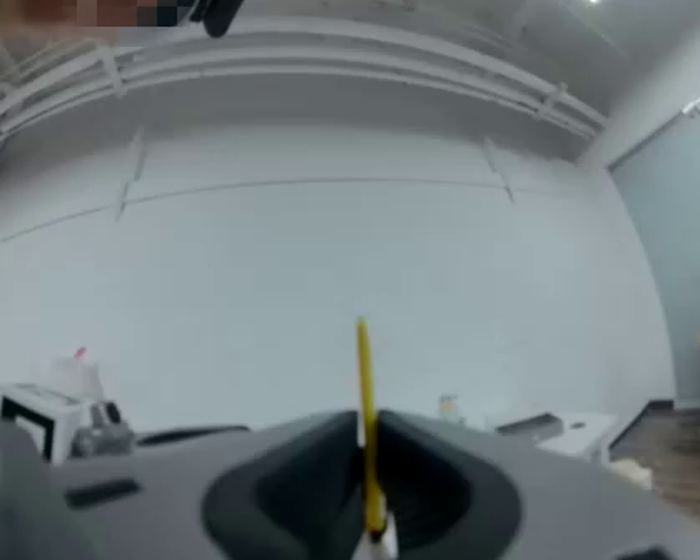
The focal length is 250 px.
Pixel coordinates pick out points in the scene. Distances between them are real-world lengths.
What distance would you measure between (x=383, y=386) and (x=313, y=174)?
114.3cm

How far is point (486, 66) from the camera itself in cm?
117.6

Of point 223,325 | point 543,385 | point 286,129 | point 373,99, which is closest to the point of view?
point 223,325

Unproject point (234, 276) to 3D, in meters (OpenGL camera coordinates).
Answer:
(-0.523, 0.017, -1.094)

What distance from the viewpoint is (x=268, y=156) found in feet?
4.416

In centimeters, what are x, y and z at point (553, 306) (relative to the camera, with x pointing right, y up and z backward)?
(130.0, -16.4, -131.5)

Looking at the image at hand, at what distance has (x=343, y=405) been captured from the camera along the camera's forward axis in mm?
997

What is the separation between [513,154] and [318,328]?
2.050 m

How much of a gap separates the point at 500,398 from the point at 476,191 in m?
1.273

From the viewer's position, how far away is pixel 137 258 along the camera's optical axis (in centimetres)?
104.0

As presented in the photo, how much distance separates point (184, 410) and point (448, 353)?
122.1 centimetres

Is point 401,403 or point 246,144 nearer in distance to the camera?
point 401,403

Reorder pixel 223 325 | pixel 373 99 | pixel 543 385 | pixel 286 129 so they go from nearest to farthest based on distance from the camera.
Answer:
pixel 223 325, pixel 543 385, pixel 286 129, pixel 373 99

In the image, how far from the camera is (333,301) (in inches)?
44.47

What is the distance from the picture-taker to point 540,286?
1.344m

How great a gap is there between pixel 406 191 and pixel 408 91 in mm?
1118

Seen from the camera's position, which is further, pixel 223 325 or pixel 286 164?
pixel 286 164

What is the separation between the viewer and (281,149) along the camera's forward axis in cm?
137.6

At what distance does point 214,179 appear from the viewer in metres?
1.230

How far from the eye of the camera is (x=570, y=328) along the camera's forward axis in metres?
1.288

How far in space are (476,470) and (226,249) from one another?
1248mm

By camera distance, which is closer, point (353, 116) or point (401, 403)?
point (401, 403)

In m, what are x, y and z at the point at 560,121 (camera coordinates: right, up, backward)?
(1.736, 1.361, -1.502)
